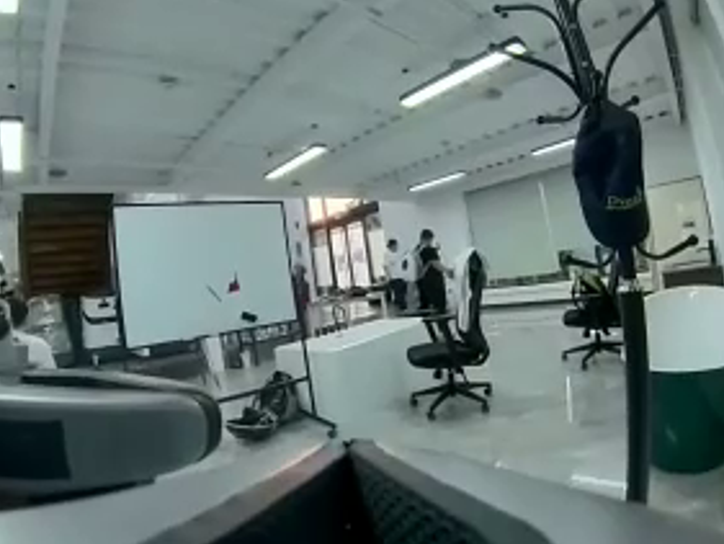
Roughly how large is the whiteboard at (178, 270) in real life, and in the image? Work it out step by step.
Real span ~ 117.7 cm
Endpoints: (119, 278), (288, 257)
Span in the image = sqrt((288 - 119)**2 + (278 - 257)**2) = 170 px
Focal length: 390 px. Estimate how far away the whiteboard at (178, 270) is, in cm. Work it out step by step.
Distance = focal length * real span / span in the image = 390 * 117.7 / 170 = 270.0 cm
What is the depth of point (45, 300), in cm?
488.3
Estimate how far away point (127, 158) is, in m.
4.321
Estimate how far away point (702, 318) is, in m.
1.680
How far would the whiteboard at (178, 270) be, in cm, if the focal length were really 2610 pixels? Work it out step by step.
Distance = focal length * real span / span in the image = 2610 * 117.7 / 170 = 1807.0 cm
